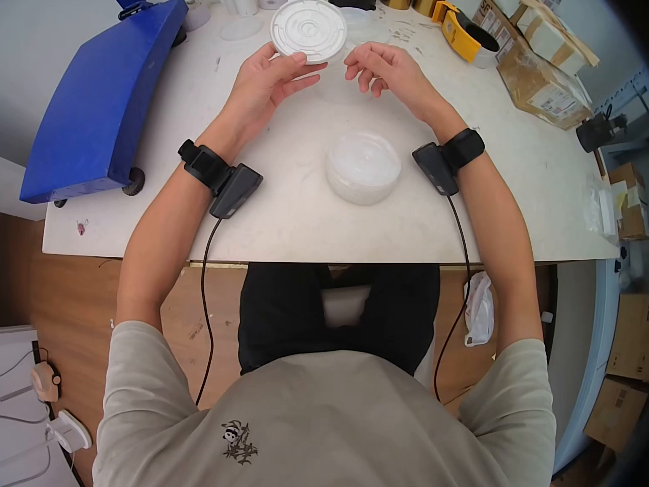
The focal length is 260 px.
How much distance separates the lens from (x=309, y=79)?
0.925 feet

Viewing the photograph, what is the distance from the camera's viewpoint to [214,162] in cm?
25.6

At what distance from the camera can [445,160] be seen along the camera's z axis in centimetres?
28.5

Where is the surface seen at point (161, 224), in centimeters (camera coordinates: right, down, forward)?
(-17.6, -2.2, 24.1)

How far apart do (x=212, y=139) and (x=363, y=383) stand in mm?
374

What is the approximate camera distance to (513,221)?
253 millimetres

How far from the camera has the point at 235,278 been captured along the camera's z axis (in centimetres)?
99.1

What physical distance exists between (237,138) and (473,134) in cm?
27.9

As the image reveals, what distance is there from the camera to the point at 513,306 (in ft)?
0.782

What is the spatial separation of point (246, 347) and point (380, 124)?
0.505m

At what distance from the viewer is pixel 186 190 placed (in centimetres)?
25.1

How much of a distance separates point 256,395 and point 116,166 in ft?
1.143

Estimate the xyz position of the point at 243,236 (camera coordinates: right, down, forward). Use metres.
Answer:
(-0.099, -0.009, 0.309)

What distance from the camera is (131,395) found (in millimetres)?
154

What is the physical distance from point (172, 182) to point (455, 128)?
0.334 m

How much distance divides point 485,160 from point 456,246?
12.0cm

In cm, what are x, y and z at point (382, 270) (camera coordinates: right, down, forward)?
(13.4, 6.2, 58.5)

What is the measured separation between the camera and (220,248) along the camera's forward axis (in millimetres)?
306
